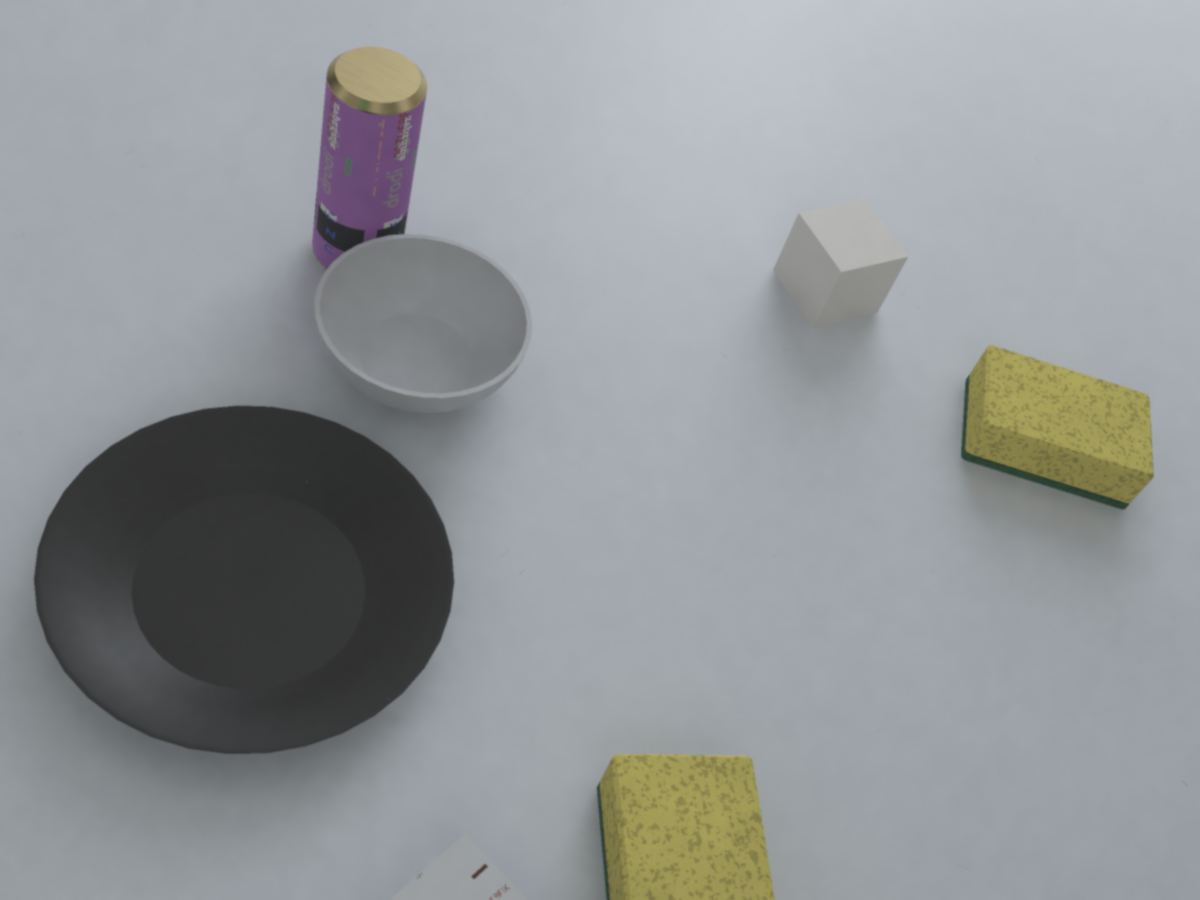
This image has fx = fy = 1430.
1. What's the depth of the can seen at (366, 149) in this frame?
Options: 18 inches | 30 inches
30 inches
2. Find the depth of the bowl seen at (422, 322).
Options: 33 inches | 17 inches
33 inches
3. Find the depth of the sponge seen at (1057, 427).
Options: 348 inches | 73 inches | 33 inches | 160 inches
33 inches
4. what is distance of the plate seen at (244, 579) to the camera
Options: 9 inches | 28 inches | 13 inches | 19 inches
28 inches
